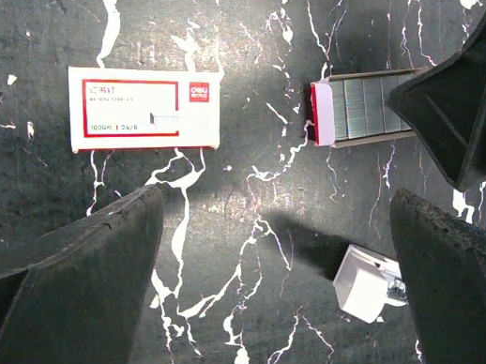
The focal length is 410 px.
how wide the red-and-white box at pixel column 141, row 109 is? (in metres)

0.036 metres

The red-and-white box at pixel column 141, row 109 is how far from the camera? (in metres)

0.191 metres

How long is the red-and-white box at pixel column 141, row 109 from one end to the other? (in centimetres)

6.7 centimetres

